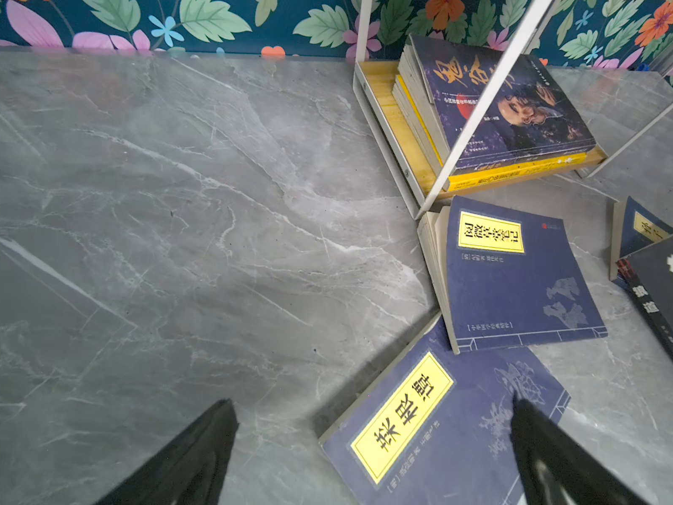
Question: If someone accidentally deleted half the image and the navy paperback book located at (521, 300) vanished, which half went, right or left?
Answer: right

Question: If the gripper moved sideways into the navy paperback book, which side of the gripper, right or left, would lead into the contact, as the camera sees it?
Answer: right

